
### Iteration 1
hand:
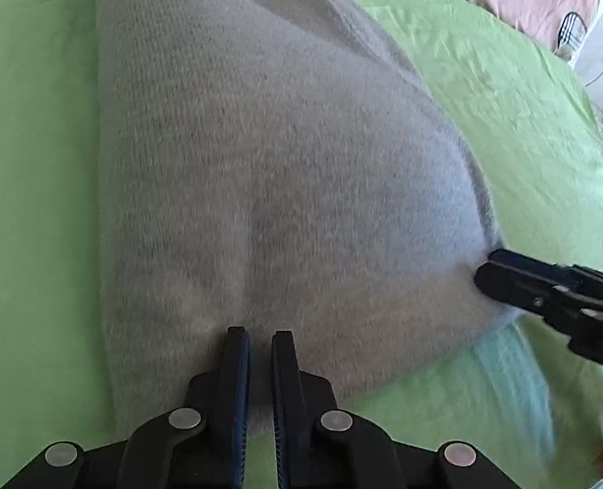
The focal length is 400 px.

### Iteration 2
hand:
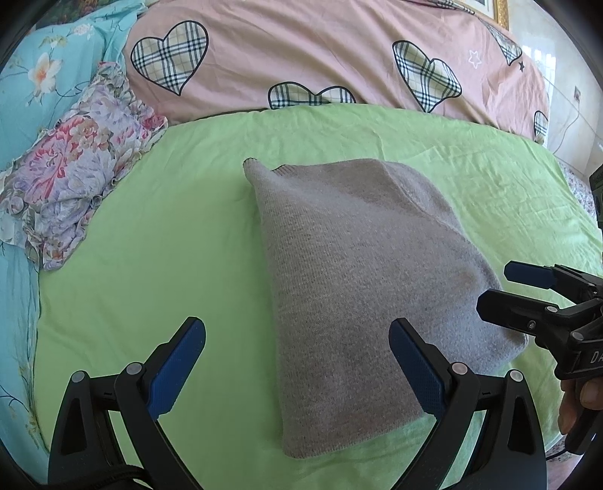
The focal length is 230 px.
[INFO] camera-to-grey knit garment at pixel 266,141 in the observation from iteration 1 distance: 0.13 meters
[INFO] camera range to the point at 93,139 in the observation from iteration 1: 0.16 meters
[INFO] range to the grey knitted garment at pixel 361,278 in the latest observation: 0.16 meters
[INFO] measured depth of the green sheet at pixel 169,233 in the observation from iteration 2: 0.27 meters
